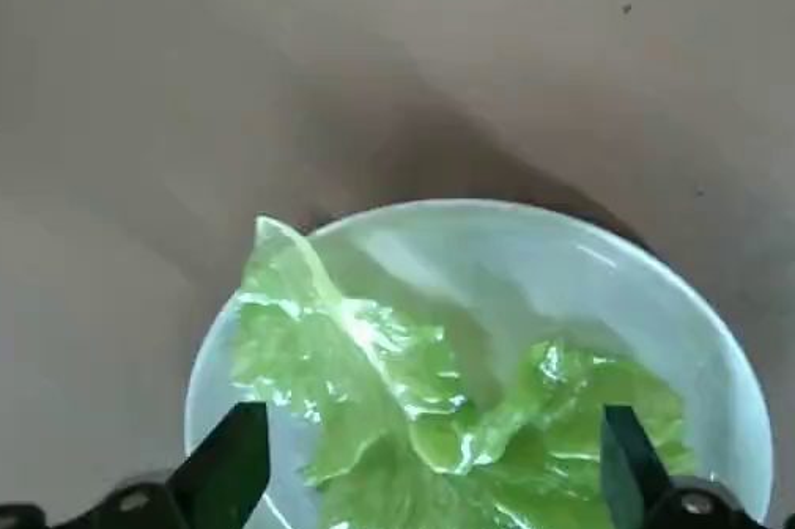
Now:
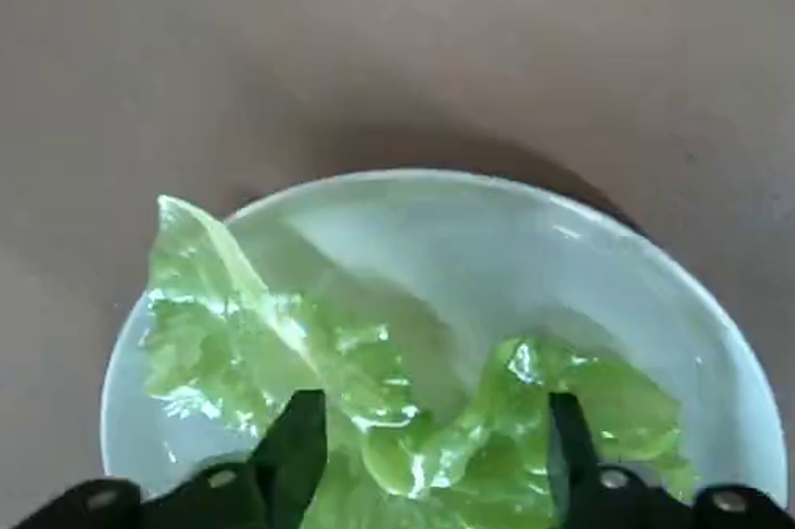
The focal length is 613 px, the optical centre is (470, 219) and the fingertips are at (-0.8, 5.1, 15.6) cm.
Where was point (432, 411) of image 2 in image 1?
[474, 401]
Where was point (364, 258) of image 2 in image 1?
[419, 272]
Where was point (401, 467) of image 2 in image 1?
[450, 447]
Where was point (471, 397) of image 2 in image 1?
[505, 391]
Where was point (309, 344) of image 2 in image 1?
[375, 342]
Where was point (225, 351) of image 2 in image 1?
[298, 348]
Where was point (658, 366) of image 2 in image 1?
[664, 367]
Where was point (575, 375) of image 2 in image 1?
[595, 374]
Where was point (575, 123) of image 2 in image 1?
[598, 160]
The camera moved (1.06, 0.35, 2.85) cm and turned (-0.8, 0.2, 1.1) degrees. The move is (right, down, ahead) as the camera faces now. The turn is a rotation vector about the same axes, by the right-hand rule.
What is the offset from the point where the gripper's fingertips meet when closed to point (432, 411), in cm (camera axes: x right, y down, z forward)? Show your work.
In image 1: (474, 401)
Lens distortion: small
Corrected for the turn = (474, 401) rotated by (0.8, -0.2, -1.1) degrees = (475, 392)
Disparity in x = 475 - 432 = 43 px
Pixels from centre = 475 - 470 = 5 px
Depth = (focal length * move right - pixels from centre * move ahead) / disparity = (613 * 1.06 - 5 * 2.85) / 43 = (649.78 - 14.25) / 43 = 635.53 / 43 = 14.8 cm
Right of the camera = (x - centre x) * depth / focal length = (432 - 470) * 14.8 / 613 = -0.9 cm
Down from the camera = (y - centre y) * depth / focal length = (411 - 219) * 14.8 / 613 = 4.6 cm
Offset = (right, down, depth) - fingertips = (-0.9, 4.6, 14.8) - (-0.8, 5.1, 15.6) = (-0.1, -0.5, -0.8) cm
Would the fingertips close on that exact spot? yes
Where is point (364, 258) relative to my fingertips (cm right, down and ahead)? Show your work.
In image 1: (419, 272)
Lens distortion: small
Corrected for the turn = (419, 272) rotated by (0.8, -0.2, -1.1) degrees = (418, 264)
Disparity in x = 418 - 364 = 54 px
Pixels from centre = 418 - 470 = -52 px
Depth = (focal length * move right - pixels from centre * move ahead) / disparity = (613 * 1.06 - (-52) * 2.85) / 54 = (649.78 - (-148.2)) / 54 = 797.98 / 54 = 14.8 cm
Right of the camera = (x - centre x) * depth / focal length = (364 - 470) * 14.8 / 613 = -2.6 cm
Down from the camera = (y - centre y) * depth / focal length = (258 - 219) * 14.8 / 613 = 0.9 cm
Offset = (right, down, depth) - fingertips = (-2.6, 0.9, 14.8) - (-0.8, 5.1, 15.6) = (-1.8, -4.2, -0.8) cm
Would the fingertips close on that exact spot? no
